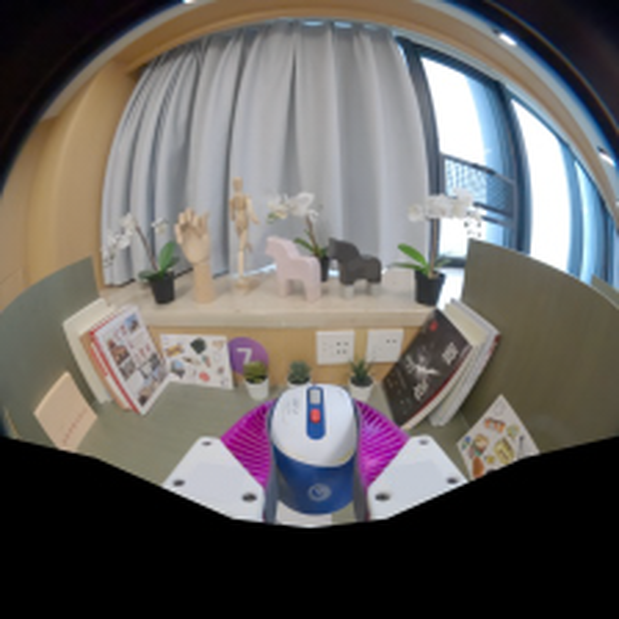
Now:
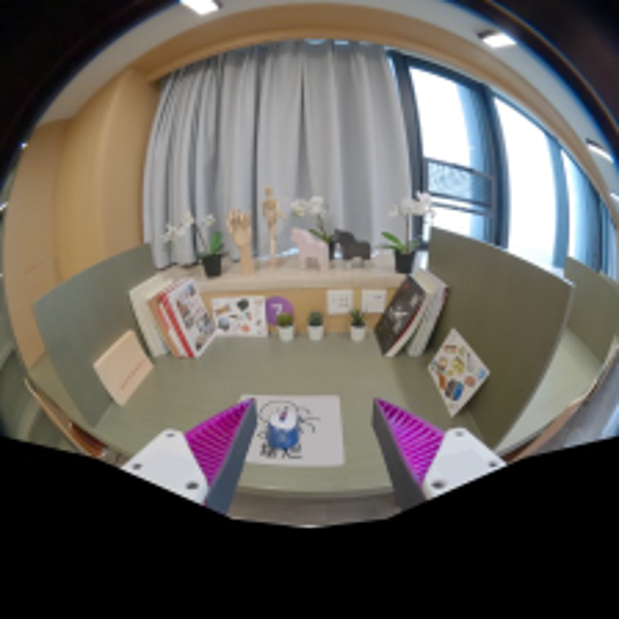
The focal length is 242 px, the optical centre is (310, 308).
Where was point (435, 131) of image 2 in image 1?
[451, 125]
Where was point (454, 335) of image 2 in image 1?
[502, 406]
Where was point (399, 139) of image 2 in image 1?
[413, 127]
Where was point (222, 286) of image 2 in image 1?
[172, 318]
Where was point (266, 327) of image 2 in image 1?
[231, 378]
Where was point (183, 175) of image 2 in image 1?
[143, 171]
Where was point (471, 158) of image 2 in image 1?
[488, 161]
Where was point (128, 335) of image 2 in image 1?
[65, 378]
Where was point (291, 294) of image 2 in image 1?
[263, 335]
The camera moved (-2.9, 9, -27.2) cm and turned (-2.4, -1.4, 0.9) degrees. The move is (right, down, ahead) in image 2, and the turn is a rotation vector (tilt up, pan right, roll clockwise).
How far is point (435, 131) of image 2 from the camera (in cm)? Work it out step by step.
Same point in image 1: (451, 125)
Lens distortion: too large to triangulate
Estimated depth ≈ 98.1 cm
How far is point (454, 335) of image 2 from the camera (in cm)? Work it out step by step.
Same point in image 1: (502, 406)
Lens distortion: too large to triangulate
Estimated depth ≈ 58.0 cm
